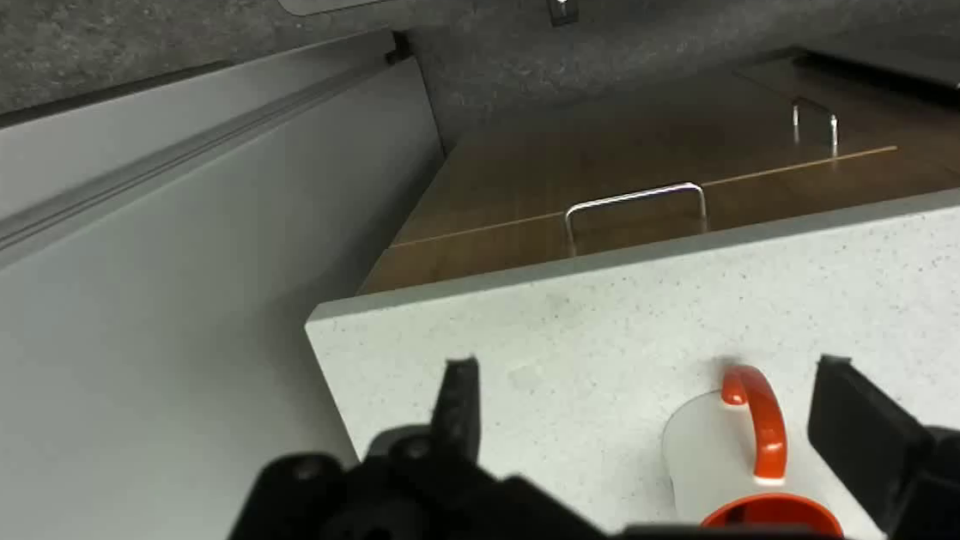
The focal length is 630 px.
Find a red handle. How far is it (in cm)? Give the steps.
Pixel: (745, 388)
Opposite edges: (735, 366), (782, 477)
Apparent span = sqrt((782 - 735)**2 + (477 - 366)**2) = 121 px
Physical span ~ 7.3 cm
Depth = focal length * physical span / apparent span = 630 * 7.3 / 121 = 38.0 cm
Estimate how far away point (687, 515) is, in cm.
36.6
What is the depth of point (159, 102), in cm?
43.7
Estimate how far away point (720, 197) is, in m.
0.528
